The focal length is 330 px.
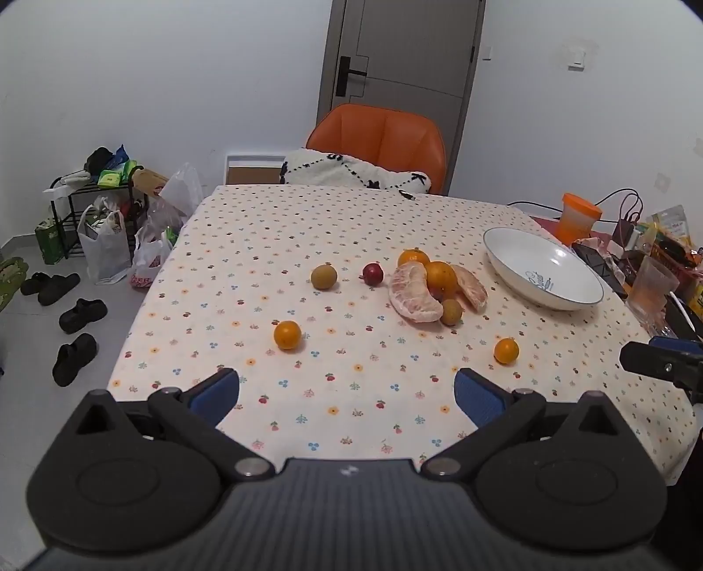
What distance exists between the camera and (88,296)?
1307 millimetres

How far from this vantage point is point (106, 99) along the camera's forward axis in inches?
48.27

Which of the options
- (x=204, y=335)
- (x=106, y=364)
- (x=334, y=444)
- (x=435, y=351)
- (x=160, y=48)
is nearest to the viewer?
(x=334, y=444)

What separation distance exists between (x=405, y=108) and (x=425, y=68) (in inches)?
11.07

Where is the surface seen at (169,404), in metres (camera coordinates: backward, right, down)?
(-0.078, -0.051, 0.031)

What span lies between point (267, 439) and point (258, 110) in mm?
1769

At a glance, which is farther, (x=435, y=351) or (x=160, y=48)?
(x=160, y=48)

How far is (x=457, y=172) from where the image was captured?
1.87 meters

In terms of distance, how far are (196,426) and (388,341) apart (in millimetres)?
244

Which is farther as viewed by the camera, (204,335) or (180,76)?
(180,76)

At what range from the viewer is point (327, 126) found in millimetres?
1020

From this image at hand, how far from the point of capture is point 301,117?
160.5 centimetres

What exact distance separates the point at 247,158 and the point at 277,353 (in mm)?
1690

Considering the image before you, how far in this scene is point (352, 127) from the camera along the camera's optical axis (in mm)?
1035

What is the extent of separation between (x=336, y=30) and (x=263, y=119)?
645 millimetres

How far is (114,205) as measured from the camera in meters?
1.40

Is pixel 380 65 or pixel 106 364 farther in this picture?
pixel 380 65

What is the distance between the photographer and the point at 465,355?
0.30m

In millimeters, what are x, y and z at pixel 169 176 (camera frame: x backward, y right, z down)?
(-1610, -1051, -682)

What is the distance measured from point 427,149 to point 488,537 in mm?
1112

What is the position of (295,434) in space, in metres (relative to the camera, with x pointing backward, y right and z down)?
(-0.213, -0.038, 0.099)

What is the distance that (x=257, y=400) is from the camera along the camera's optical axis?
23.1cm

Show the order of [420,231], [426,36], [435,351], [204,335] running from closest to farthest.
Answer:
1. [204,335]
2. [435,351]
3. [420,231]
4. [426,36]
